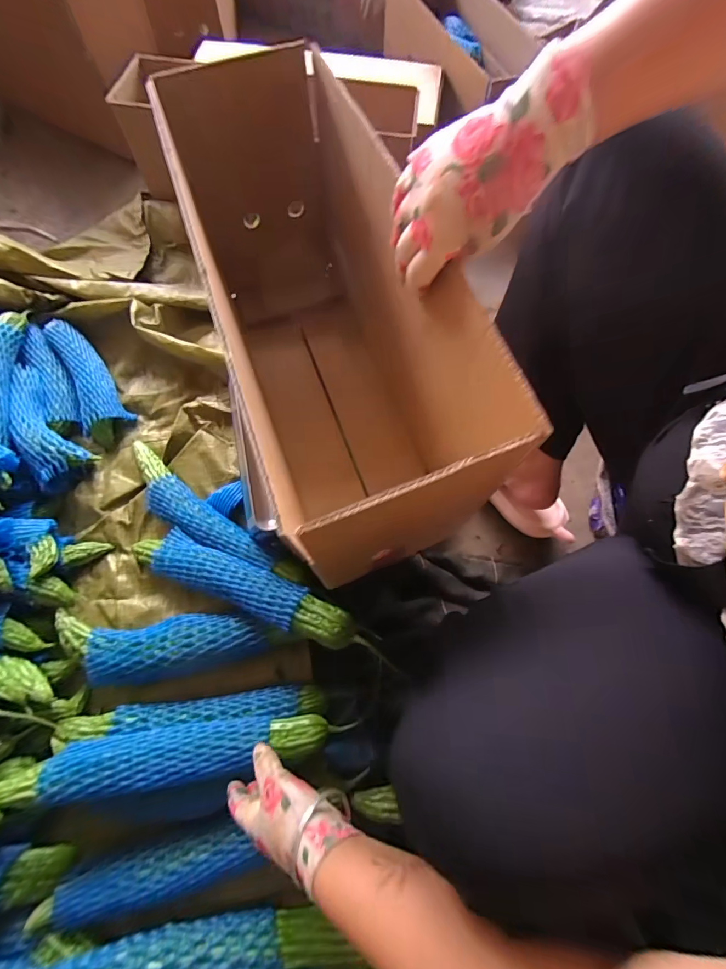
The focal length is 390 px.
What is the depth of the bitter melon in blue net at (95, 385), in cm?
68.9
